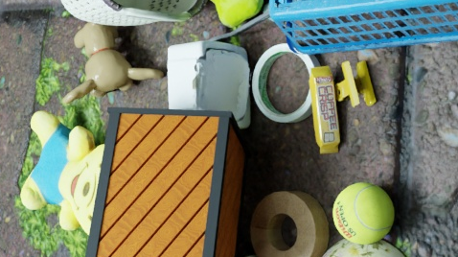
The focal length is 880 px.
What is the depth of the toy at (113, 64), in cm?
118.3
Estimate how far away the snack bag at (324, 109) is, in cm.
99.7
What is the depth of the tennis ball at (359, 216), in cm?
94.0
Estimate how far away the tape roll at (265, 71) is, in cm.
104.2
